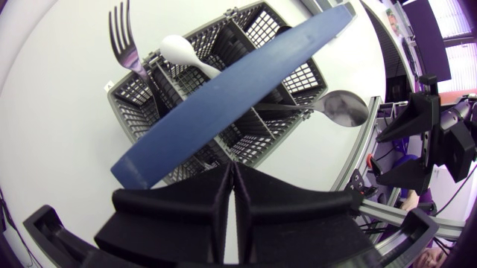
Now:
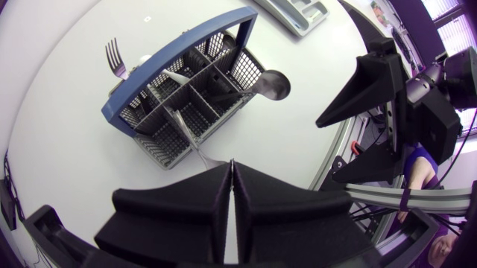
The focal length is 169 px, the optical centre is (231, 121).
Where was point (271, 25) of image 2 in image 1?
[306, 18]
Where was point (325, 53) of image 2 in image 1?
[352, 58]
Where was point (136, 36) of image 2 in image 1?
[146, 5]
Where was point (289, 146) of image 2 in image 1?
[315, 157]
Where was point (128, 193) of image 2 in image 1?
on the gripper
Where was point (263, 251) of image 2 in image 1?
on the gripper
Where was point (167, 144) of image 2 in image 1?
hidden
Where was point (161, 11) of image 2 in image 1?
out of view
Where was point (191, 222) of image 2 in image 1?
on the gripper
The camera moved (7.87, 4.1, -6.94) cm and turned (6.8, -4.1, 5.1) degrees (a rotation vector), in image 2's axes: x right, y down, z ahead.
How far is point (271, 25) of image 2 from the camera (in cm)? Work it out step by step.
Same point in image 1: (306, 18)
Lens distortion: too large to triangulate
Depth ≈ 43.4 cm
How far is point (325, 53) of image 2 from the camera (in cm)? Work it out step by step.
Same point in image 1: (352, 58)
Lens distortion: too large to triangulate
Depth ≈ 46.3 cm
